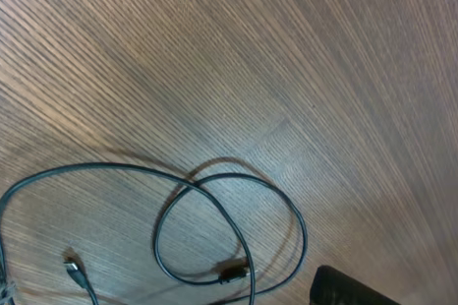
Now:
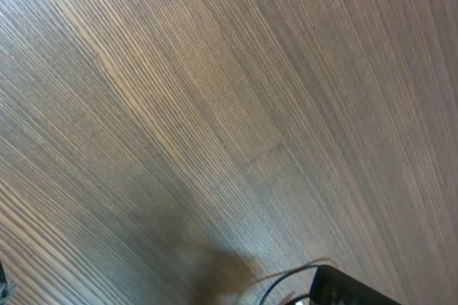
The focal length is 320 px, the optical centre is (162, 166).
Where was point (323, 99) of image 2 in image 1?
[343, 45]
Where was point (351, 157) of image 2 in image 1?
[381, 116]
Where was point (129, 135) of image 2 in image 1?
[59, 161]
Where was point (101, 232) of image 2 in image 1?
[60, 284]
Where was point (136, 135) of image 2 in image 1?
[70, 158]
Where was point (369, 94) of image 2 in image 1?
[408, 23]
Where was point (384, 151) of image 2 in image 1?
[425, 97]
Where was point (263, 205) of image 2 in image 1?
[269, 200]
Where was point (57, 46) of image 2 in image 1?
out of view
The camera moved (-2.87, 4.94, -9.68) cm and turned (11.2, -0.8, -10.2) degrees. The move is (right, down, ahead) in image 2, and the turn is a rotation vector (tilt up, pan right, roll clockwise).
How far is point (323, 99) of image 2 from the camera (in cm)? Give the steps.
Same point in image 1: (343, 45)
Lens distortion: small
Without the rotation = (343, 45) rotated by (-11.2, 0.8, 10.2) degrees = (354, 144)
Parallax in y = 144 - 99 = 45 px
Pixels from centre = 144 - 166 = -22 px
Depth = (focal length * move down - pixels from centre * move ahead) / parallax = (320 * 4.94 - (-22) * (-9.68)) / 45 = (1580.8 - 212.96) / 45 = 1367.84 / 45 = 30.4 cm
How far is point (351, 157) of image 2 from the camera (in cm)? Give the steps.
Same point in image 1: (381, 116)
Lens distortion: small
Without the rotation = (381, 116) rotated by (-11.2, 0.8, 10.2) degrees = (388, 219)
Parallax in y = 219 - 157 = 62 px
Pixels from centre = 219 - 166 = 53 px
Depth = (focal length * move down - pixels from centre * move ahead) / parallax = (320 * 4.94 - 53 * (-9.68)) / 62 = (1580.8 - (-513.04)) / 62 = 2093.84 / 62 = 33.8 cm
